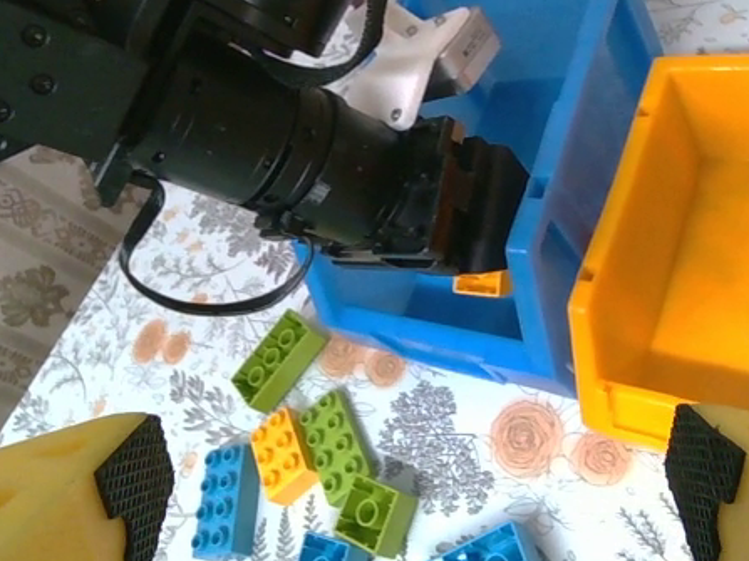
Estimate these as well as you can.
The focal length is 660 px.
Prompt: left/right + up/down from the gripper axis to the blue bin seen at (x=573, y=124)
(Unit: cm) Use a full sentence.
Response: Aligning the claw with the blue bin seen at (x=573, y=124) in the gripper's own frame takes 7.4 cm right and 2.7 cm down.

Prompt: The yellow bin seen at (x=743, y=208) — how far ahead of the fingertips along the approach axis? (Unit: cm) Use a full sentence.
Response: The forward distance from the fingertips along the gripper's axis to the yellow bin seen at (x=743, y=208) is 23.5 cm.

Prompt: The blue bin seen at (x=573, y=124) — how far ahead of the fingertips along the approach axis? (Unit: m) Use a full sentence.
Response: Along where the gripper points, the separation between its tips and the blue bin seen at (x=573, y=124) is 0.211 m.

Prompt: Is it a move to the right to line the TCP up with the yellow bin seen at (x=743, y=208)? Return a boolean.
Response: True

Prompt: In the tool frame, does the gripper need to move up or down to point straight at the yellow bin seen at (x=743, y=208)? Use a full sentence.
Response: To aim directly at the yellow bin seen at (x=743, y=208), the end effector must shift, in its own frame, down.

